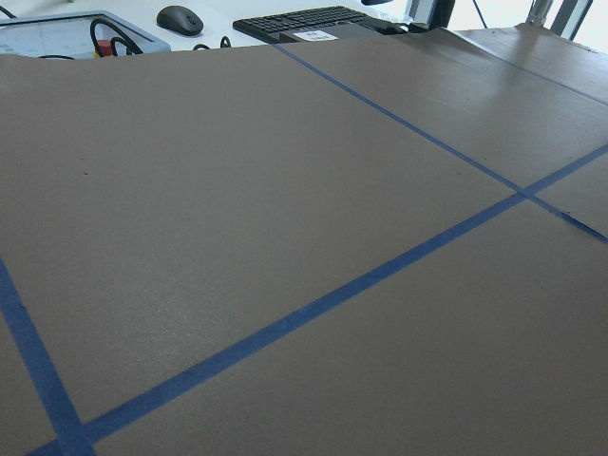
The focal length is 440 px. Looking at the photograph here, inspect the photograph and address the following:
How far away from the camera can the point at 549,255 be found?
1.120 feet

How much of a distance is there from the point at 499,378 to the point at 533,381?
0.067 ft

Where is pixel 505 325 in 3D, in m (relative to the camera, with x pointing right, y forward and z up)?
(0.126, 0.275, -0.060)

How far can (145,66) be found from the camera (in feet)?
1.599

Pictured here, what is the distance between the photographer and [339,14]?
3.681 ft

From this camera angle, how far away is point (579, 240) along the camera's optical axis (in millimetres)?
364

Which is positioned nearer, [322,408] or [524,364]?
[322,408]

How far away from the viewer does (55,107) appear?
0.386 meters

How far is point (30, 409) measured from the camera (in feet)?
0.615

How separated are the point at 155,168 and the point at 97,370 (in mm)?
177

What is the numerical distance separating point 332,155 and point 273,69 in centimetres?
20.2

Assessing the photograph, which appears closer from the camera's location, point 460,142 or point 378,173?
point 378,173

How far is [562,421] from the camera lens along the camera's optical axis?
0.750ft

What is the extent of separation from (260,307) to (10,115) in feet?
0.927

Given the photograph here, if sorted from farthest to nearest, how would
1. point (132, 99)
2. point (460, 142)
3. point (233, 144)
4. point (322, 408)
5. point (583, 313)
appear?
1. point (460, 142)
2. point (132, 99)
3. point (233, 144)
4. point (583, 313)
5. point (322, 408)

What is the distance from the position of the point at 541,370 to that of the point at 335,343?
0.121 m

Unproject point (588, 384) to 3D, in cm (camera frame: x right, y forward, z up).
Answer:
(16.2, 25.0, -8.8)

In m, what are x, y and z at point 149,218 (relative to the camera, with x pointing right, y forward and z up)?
(-0.103, 0.295, 0.007)

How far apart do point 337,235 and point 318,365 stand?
0.363 ft

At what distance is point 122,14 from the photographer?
35.15 inches

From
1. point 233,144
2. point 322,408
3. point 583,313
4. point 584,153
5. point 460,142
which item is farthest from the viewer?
point 584,153

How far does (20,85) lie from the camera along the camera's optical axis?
0.407m

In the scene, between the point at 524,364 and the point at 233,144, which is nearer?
the point at 524,364
